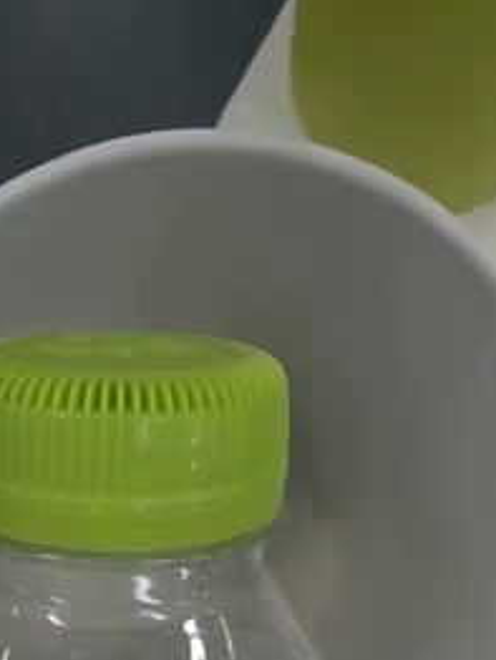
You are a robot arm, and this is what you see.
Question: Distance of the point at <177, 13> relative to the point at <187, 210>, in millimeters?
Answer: The vector from the point at <187, 210> to the point at <177, 13> has a length of 974 millimeters.

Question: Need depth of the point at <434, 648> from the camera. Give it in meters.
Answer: In camera coordinates, the point at <434, 648> has a depth of 0.329 meters.

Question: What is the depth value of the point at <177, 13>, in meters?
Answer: Relative to the camera, the point at <177, 13> sits at a depth of 1.231 meters.

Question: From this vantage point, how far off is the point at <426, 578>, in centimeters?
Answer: The camera is separated from the point at <426, 578> by 35.5 centimeters.

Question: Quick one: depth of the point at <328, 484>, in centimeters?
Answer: The distance between the lens and the point at <328, 484> is 45.1 centimeters.

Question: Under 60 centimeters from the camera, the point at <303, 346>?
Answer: Yes

